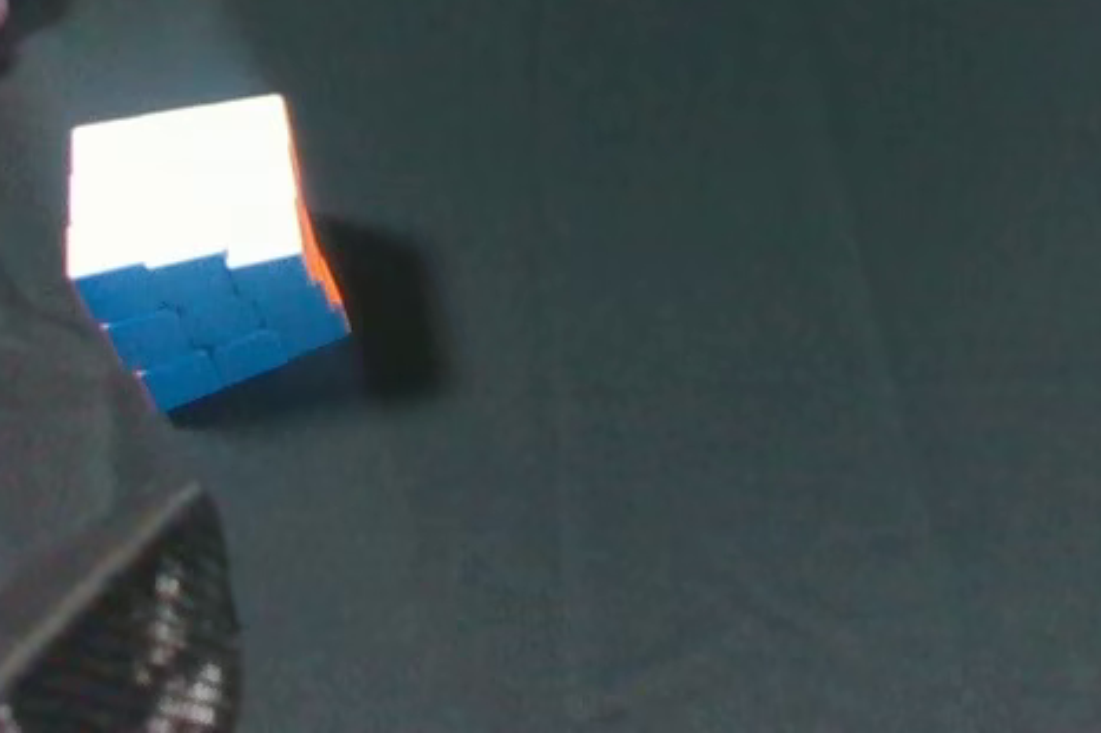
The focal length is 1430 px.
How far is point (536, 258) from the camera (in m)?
0.44
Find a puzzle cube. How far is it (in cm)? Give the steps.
Position in the image: (194, 260)
Edges: (155, 115), (231, 382)
Size in the image = sqrt((231 - 155)**2 + (382 - 115)**2) = 278 px
True size ~ 7.7 cm
Depth = focal length * true size / size in the image = 1430 * 7.7 / 278 = 39.6 cm
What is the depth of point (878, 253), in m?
0.45
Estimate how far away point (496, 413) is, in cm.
40.4
